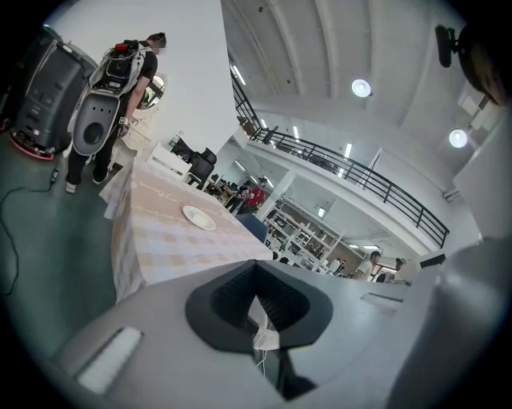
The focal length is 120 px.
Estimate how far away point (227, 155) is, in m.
4.99
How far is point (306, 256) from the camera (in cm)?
283.3
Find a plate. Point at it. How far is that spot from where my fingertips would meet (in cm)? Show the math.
Where the fingertips would meet: at (264, 257), depth ≈ 11.0 cm
Plate: at (198, 217), depth ≈ 45.7 cm
Forward = object depth - fingertip depth = 45.7 - 11.0 = 34.7 cm
Right of the fingertips ≈ -23.9 cm
Down from the fingertips ≈ 1.1 cm
Straight-line distance = √(forward² + right² + down²) = √(34.7² + (-23.9)² + 1.1²) = 42.1 cm
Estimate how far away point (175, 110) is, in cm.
138.1
